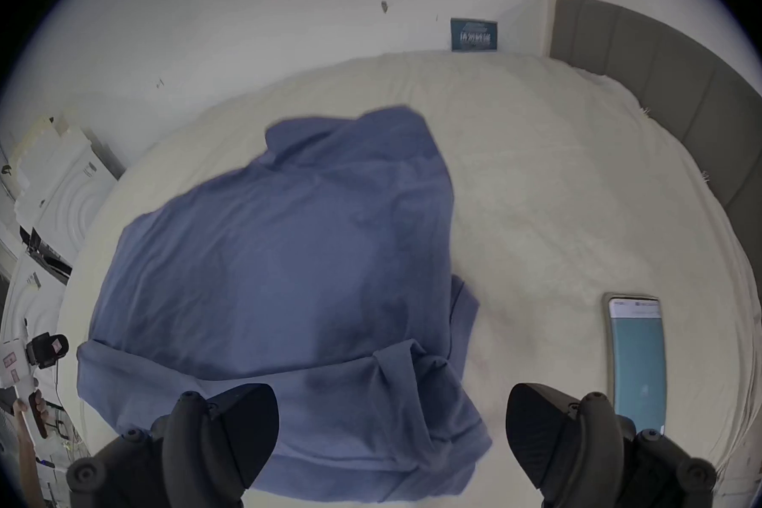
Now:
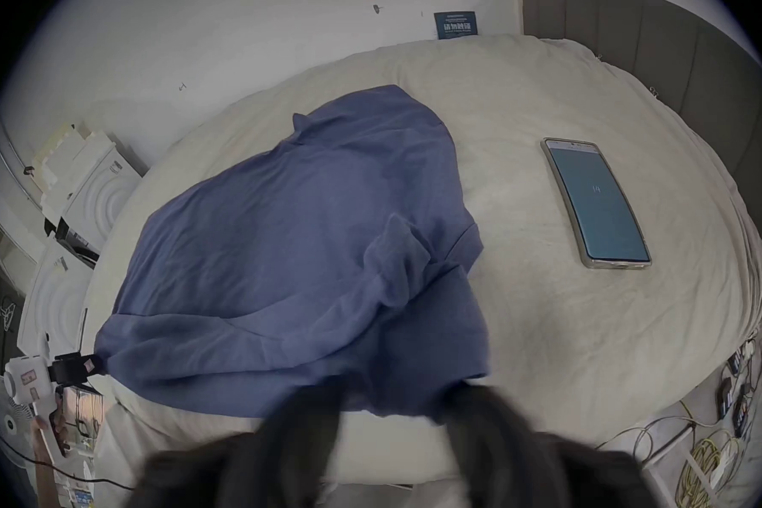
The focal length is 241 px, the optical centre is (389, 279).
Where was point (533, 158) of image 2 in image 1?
[591, 340]
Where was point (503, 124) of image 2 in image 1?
[562, 261]
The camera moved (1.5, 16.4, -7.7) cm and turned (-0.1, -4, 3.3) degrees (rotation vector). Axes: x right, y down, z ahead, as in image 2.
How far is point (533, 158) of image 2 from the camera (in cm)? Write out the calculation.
In image 1: (591, 340)
Lens distortion: too large to triangulate
Estimated depth ≈ 20.5 cm
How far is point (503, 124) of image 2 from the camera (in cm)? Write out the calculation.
In image 1: (562, 261)
Lens distortion: too large to triangulate
Estimated depth ≈ 23.5 cm
